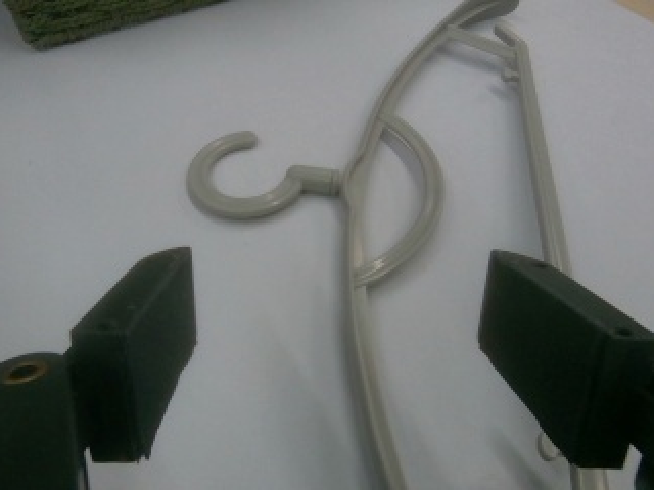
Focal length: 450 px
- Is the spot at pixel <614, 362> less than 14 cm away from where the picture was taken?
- Yes
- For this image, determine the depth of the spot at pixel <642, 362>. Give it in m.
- Around 0.072 m.
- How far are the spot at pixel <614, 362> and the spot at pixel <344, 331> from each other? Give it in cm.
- ~13.2 cm
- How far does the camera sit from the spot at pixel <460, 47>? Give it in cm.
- About 32.9 cm.
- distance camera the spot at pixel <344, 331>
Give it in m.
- Around 0.197 m.
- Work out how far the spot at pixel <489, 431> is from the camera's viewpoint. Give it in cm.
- About 17.8 cm from the camera.
